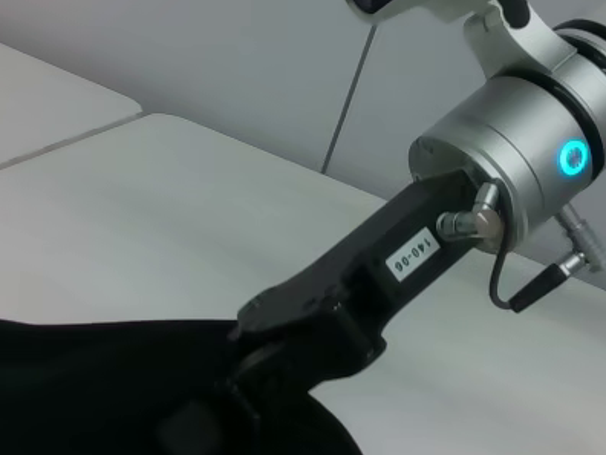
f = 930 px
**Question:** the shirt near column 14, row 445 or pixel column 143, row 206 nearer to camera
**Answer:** The shirt near column 14, row 445.

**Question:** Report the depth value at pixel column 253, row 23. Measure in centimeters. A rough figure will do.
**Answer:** 82 centimeters.

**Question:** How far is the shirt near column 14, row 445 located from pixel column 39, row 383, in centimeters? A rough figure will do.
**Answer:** 4 centimeters.

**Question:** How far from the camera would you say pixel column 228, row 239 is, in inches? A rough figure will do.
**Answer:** 25 inches.

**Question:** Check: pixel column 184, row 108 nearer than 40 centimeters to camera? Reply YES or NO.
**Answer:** NO.

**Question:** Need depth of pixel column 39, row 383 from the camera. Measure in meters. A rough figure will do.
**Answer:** 0.39 meters.

